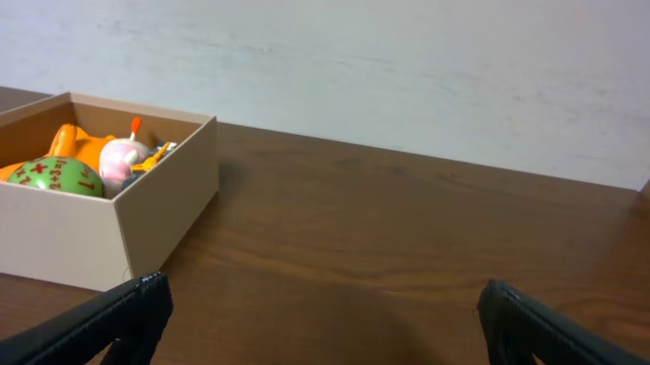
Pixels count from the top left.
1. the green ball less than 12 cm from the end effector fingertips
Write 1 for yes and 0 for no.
0
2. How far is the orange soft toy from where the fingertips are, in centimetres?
38.2 cm
